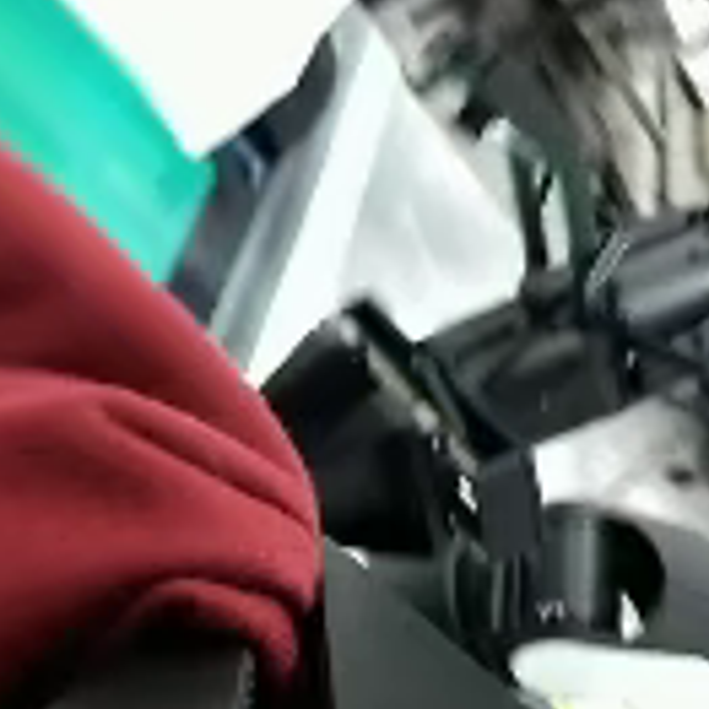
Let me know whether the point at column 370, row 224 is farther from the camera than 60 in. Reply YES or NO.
NO

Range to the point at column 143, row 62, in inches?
Approximately 27.9 in

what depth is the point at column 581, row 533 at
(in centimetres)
Approximately 67.6 cm

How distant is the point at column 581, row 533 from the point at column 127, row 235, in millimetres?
Approximately 298 mm

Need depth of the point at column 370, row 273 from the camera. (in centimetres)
Approximately 93.8 cm

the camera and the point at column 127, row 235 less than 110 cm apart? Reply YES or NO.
YES

